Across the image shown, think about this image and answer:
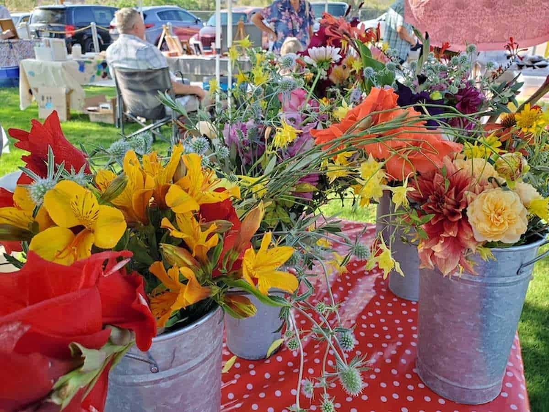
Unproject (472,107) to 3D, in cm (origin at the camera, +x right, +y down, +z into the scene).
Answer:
(28, -14, 64)

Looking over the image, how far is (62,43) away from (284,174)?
4.81m

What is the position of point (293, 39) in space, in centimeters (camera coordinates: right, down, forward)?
(9, -83, 229)

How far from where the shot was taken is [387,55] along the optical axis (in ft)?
2.31

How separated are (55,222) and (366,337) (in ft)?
1.73

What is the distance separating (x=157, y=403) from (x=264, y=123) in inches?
11.8

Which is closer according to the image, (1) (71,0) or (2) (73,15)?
(2) (73,15)

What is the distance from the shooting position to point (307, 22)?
313 centimetres

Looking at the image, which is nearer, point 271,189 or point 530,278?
point 271,189

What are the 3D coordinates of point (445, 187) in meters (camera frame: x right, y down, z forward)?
(0.16, -0.02, 0.44)

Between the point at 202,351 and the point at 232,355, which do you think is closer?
the point at 202,351

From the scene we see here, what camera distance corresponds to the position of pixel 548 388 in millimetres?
1271

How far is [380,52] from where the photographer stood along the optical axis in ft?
2.55

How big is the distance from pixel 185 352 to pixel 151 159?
0.14m

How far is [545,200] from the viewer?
17.4 inches

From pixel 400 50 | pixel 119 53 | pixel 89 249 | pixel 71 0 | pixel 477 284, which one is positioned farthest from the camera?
pixel 71 0

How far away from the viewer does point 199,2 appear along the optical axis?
15914mm

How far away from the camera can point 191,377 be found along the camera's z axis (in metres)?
0.35

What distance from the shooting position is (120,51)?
10.4ft

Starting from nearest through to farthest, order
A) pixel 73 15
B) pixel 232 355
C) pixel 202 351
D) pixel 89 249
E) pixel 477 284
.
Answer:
pixel 89 249 → pixel 202 351 → pixel 477 284 → pixel 232 355 → pixel 73 15

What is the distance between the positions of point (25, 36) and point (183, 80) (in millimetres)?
4058

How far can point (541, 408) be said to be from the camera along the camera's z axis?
1200mm

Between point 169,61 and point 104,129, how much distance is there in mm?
1585
